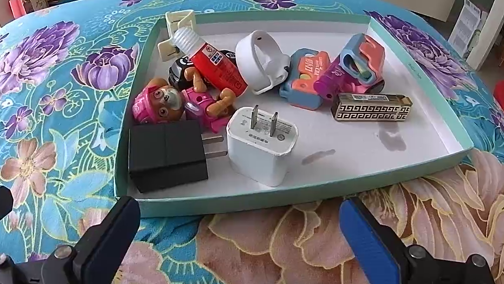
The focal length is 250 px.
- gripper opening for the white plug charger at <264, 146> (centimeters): 3.9
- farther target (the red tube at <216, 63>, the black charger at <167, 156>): red tube
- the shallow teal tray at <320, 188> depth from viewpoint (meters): 0.143
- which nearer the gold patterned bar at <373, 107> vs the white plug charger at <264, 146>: white plug charger
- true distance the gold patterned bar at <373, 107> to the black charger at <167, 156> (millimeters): 169
